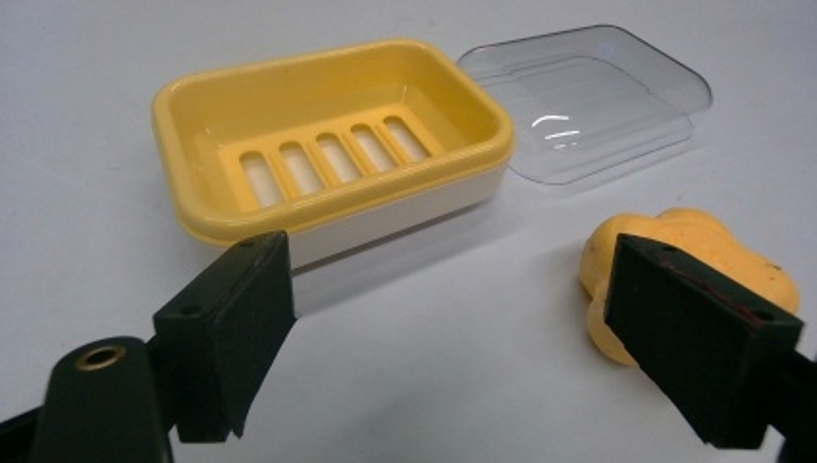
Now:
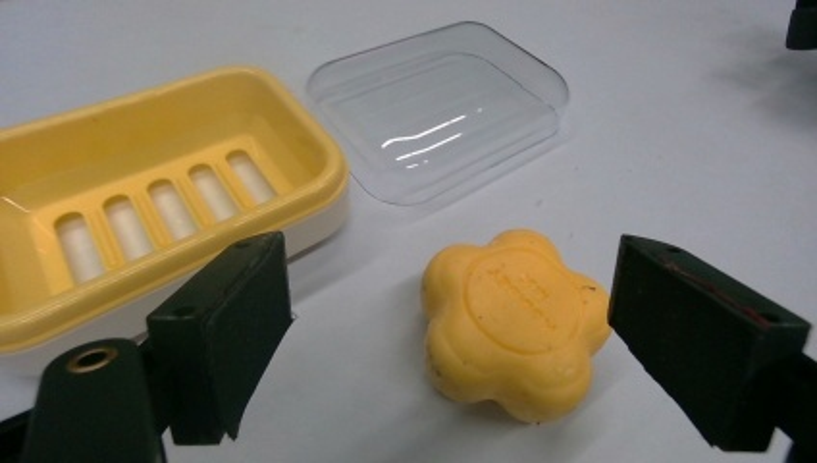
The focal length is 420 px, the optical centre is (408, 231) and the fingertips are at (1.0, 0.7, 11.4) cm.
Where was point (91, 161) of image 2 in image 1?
[274, 108]
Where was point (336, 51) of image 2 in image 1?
[471, 44]
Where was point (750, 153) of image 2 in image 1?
out of view
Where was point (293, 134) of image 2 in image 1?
[457, 103]
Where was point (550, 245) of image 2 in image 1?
[722, 225]
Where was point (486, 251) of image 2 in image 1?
[660, 221]
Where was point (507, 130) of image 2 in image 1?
[643, 128]
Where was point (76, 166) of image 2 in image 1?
[262, 111]
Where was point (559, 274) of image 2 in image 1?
[739, 251]
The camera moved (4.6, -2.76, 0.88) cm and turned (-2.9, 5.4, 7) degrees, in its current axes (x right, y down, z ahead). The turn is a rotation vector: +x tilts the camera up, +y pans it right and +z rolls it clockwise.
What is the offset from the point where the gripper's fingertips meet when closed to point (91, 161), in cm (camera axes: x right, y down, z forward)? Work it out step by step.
In image 1: (274, 108)
Lens distortion: small
Corrected for the turn = (274, 108) rotated by (2.9, -5.4, -7) degrees = (210, 100)
Parallax in x = 210 - 91 = 119 px
Pixels from centre = 210 - 408 = -198 px
Depth = (focal length * move right - pixels from centre * move ahead) / parallax = (420 * 4.6 - (-198) * 0.88) / 119 = (1932 - (-174.24)) / 119 = 2106.24 / 119 = 17.7 cm
Right of the camera ≈ -13.6 cm
Down from the camera ≈ -3.0 cm
Offset = (right, down, depth) - fingertips = (-13.6, -3.0, 17.7) - (1.0, 0.7, 11.4) = (-14.6, -3.7, 6.3) cm
Between the fingers? no
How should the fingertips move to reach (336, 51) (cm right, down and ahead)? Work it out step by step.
In image 1: (471, 44)
Lens distortion: small
Corrected for the turn = (471, 44) rotated by (2.9, -5.4, -7) degrees = (407, 15)
Parallax in x = 407 - 336 = 71 px
Pixels from centre = 407 - 408 = -1 px
Depth = (focal length * move right - pixels from centre * move ahead) / parallax = (420 * 4.6 - (-1) * 0.88) / 71 = (1932 - (-0.88)) / 71 = 1932.88 / 71 = 27.2 cm
Right of the camera = (x - centre x) * depth / focal length = (336 - 408) * 27.2 / 420 = -4.7 cm
Down from the camera = (y - centre y) * depth / focal length = (51 - 231) * 27.2 / 420 = -11.7 cm
Offset = (right, down, depth) - fingertips = (-4.7, -11.7, 27.2) - (1.0, 0.7, 11.4) = (-5.7, -12.4, 15.8) cm
Between the fingers? no
